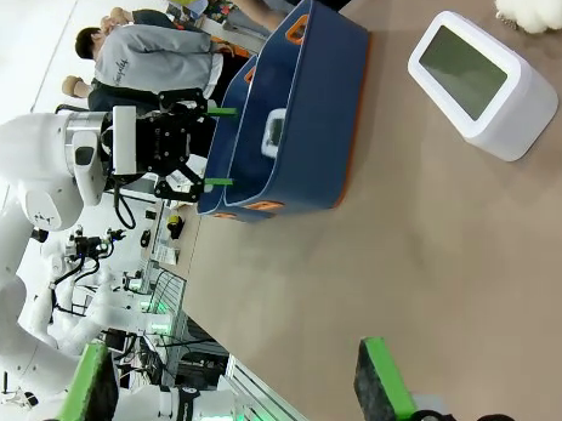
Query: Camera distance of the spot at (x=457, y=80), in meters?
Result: 0.308
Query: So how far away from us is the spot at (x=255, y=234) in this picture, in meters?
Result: 0.782
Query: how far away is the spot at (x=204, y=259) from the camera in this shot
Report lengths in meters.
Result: 1.091
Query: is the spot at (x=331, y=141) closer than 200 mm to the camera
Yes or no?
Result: no
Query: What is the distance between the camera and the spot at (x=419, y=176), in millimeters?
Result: 394
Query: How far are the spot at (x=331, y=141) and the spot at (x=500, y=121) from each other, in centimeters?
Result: 26.7
